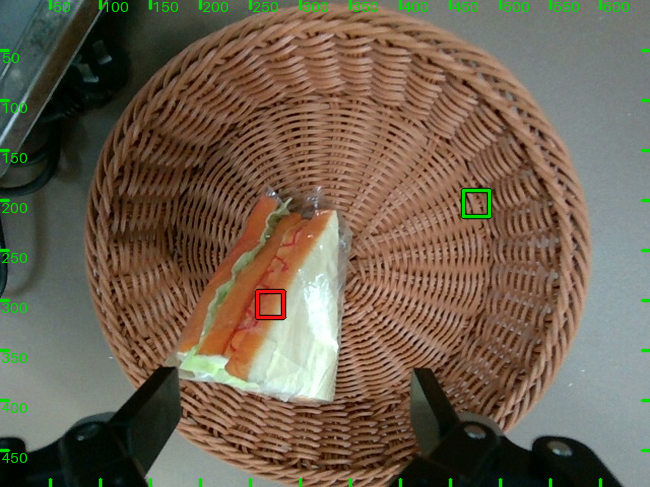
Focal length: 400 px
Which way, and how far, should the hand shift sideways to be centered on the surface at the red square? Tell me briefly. My estimate is 1.4 centimeters to the left.
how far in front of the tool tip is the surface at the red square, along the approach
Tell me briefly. Something like 2.1 centimeters.
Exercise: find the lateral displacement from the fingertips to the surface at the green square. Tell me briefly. 10.6 centimeters to the right to line up with the surface at the green square.
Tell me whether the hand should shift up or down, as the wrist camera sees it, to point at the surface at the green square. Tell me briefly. It's up.
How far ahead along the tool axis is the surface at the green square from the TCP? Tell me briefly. The surface at the green square is 9.5 centimeters ahead.
